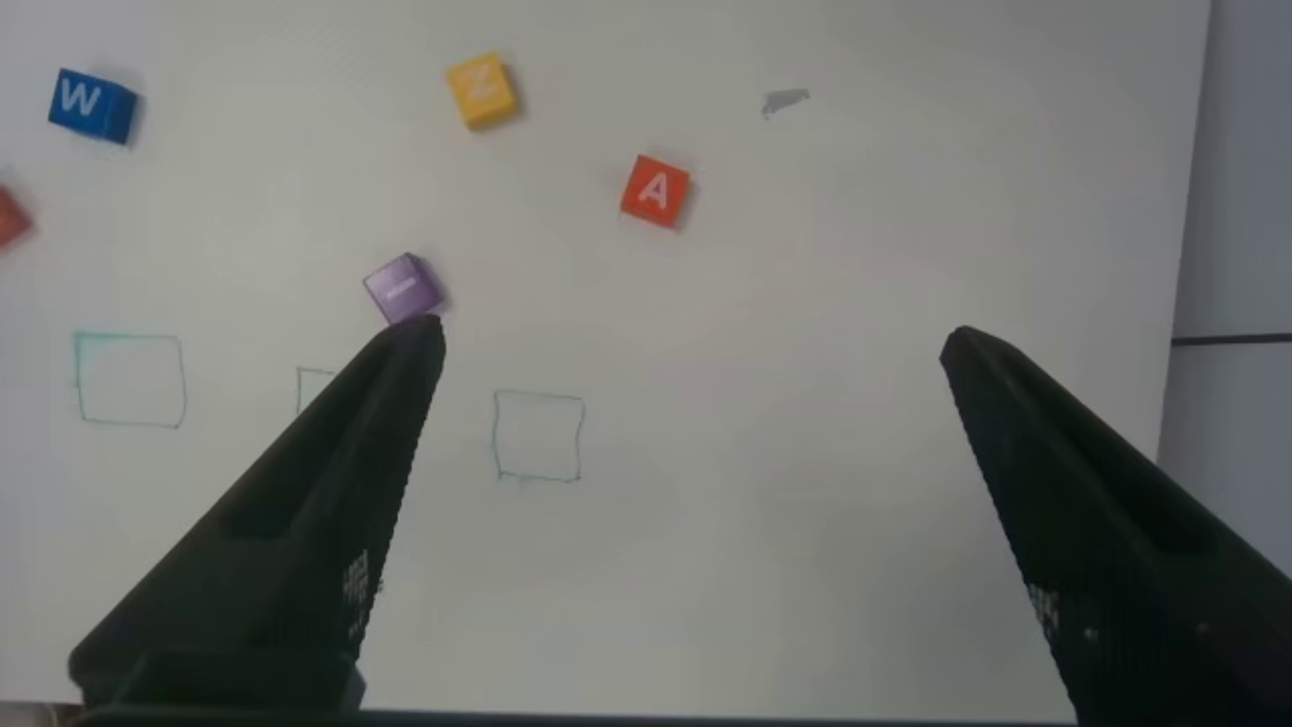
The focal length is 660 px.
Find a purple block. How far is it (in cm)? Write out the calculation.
Position in the image: (400, 285)
Opposite edges: (377, 305), (429, 274)
Apparent span = √((429 - 377)² + (305 - 274)²) = 61 px
Actual span ≈ 3.3 cm
Distance from the camera = focal length · actual span / apparent span = 660 · 3.3 / 61 = 35.7 cm
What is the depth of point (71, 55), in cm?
35.5
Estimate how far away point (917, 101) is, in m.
0.372
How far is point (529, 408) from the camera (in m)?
0.371
